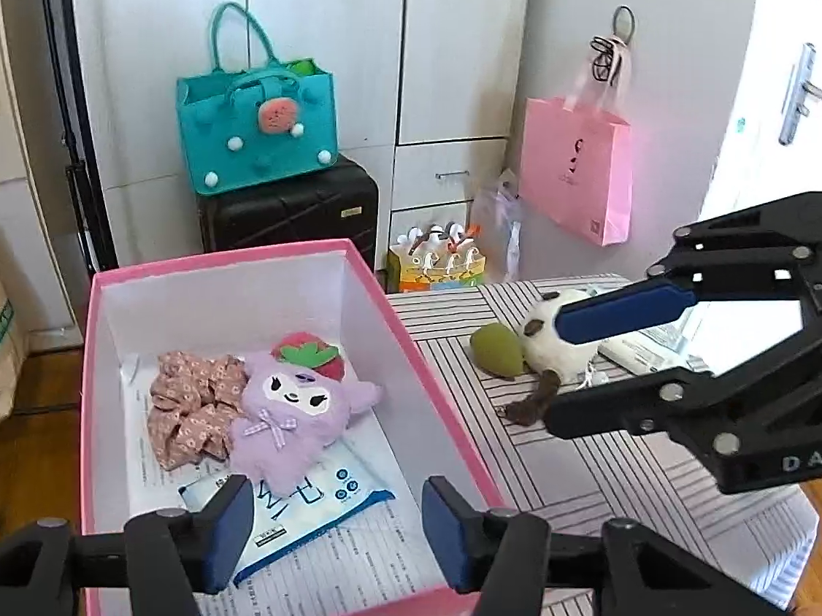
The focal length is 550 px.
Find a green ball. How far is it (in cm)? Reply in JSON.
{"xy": [497, 350], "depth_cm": 46.5}
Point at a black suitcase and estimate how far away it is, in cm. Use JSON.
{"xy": [335, 202], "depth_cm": 105.0}
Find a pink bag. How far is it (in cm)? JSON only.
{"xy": [578, 152], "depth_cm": 101.6}
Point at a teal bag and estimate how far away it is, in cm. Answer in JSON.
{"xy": [254, 126], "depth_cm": 92.6}
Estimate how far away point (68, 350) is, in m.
1.402
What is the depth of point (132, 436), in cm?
40.5
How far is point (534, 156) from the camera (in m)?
1.144
